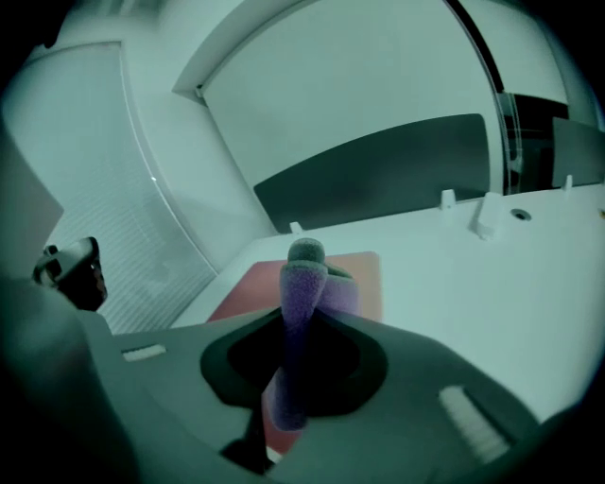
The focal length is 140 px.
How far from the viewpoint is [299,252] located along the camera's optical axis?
4.14 inches

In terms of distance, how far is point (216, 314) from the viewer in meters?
0.39

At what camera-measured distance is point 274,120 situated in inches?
22.10

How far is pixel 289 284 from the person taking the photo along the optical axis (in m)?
0.09

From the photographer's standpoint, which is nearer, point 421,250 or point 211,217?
point 421,250

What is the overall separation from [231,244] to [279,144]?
57.4 cm

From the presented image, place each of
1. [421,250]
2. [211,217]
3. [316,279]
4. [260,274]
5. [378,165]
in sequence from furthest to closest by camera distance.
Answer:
[211,217], [260,274], [378,165], [421,250], [316,279]

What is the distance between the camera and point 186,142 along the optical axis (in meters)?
0.55

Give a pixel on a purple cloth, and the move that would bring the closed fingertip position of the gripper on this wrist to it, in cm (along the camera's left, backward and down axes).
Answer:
(301, 304), offset (-0.8, 2.1, -1.0)

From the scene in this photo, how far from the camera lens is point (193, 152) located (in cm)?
58.9

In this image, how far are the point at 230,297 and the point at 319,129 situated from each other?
0.75 m

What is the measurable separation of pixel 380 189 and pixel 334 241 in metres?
0.21

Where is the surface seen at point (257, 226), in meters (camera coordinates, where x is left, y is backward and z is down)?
(0.273, -0.902, -0.075)

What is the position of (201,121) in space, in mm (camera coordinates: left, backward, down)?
(591, -617, -704)

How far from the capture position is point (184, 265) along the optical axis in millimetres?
550

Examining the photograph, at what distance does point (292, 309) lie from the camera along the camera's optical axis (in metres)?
0.09

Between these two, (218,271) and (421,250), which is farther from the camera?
(218,271)

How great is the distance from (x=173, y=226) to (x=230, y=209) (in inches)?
12.26
